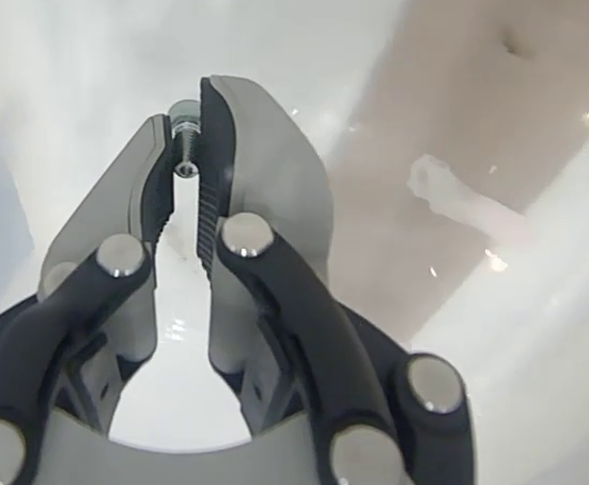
Are the camera and the spot at pixel (569, 456) separated by more than 50 cm?

no

what is distance of the spot at pixel (377, 62) to the camera
Measure in cm. Number only.

13.3

Which is farther out, the spot at pixel (122, 25) or the spot at pixel (494, 342)?

spot at pixel (494, 342)

Given the spot at pixel (500, 129) and the spot at pixel (73, 382), return the one closer to the camera.

spot at pixel (73, 382)

Let me check the distance from the spot at pixel (569, 456) to the spot at pixel (500, 129). Measure in cm. Number only.

22.5

Compute the depth of the spot at pixel (359, 197) in camera coordinates. Measure in cm. Number only.

17.2

